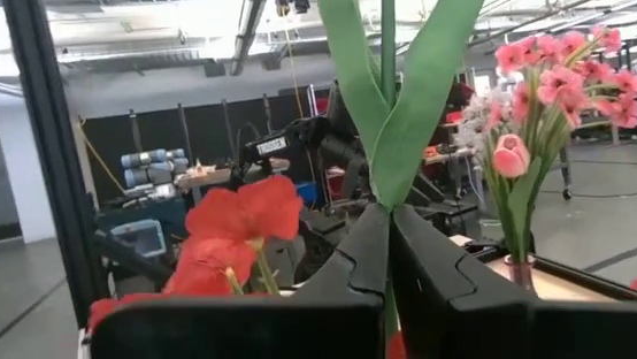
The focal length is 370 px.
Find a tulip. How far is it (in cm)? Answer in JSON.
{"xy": [511, 157], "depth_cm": 33.7}
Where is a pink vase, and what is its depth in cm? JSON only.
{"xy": [521, 268], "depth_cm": 41.6}
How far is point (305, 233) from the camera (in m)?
0.661
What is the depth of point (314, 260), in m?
0.653
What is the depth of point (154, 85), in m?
4.148
